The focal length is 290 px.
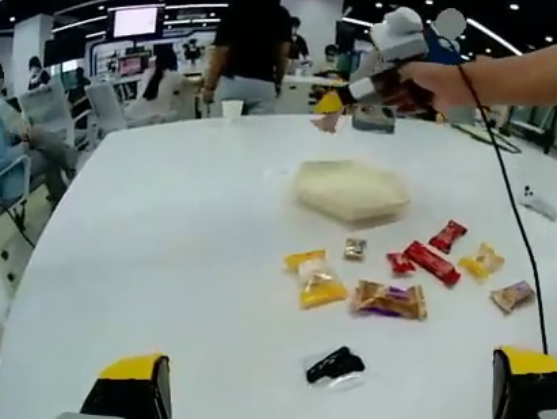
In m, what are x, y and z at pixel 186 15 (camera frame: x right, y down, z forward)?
(-2.195, -4.182, 5.014)

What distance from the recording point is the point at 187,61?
5.318m

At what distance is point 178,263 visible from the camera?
0.341m

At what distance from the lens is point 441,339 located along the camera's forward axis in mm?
239

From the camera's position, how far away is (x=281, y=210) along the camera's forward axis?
18.17 inches

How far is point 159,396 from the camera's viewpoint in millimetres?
75

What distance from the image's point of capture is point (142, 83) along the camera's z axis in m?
2.017

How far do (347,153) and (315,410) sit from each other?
0.642 m

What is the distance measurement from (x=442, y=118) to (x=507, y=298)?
4.960ft

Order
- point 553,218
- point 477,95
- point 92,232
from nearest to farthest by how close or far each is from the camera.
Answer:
point 477,95
point 92,232
point 553,218

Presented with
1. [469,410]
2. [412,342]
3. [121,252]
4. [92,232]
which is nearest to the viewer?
[469,410]

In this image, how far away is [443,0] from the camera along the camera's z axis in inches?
139.28

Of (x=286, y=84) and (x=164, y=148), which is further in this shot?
(x=286, y=84)

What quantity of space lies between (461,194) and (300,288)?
18.81 inches

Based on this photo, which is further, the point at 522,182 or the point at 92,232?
the point at 522,182

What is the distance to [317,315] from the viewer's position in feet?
0.911

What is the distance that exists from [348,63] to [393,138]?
3.311 m

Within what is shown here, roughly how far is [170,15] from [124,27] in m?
3.952

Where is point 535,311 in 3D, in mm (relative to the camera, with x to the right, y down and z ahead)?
(337, 136, 249)

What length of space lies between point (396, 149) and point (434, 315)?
0.646 meters

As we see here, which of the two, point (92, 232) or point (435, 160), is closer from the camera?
point (92, 232)

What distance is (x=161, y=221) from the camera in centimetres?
42.4

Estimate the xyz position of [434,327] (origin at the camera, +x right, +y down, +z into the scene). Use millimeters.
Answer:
(162, 126, 254)
